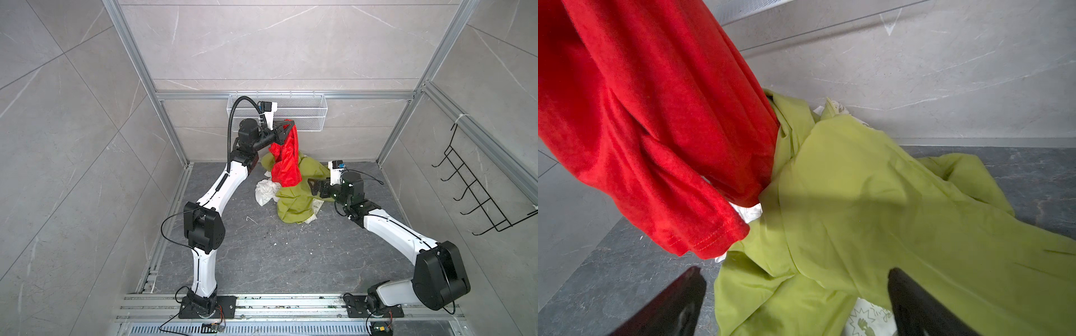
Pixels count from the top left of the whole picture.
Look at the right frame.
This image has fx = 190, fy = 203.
How far is it from the fingertips to the cream cloth at column 867, row 321? Answer in centimetres. Round it.
Answer: About 21 cm.
